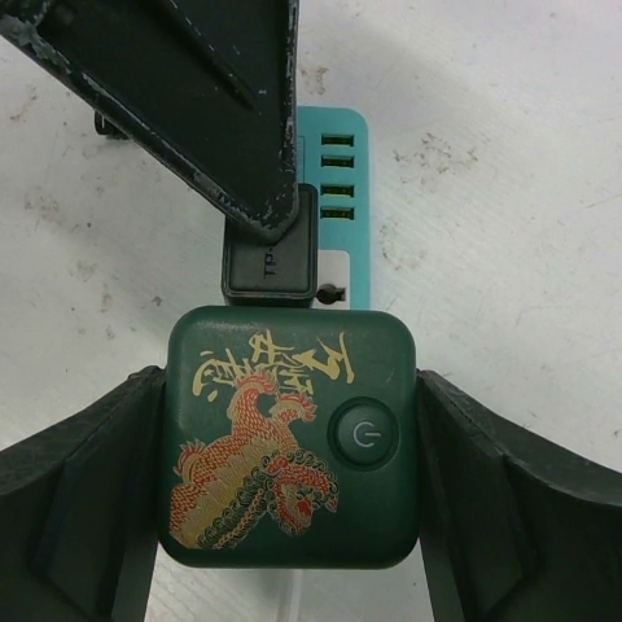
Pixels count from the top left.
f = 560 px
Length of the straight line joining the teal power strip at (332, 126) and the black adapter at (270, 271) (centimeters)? 9.3 centimeters
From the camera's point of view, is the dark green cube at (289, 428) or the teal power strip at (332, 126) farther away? the teal power strip
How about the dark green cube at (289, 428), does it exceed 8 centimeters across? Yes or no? no
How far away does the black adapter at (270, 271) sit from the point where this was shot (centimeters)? 15.3 centimeters
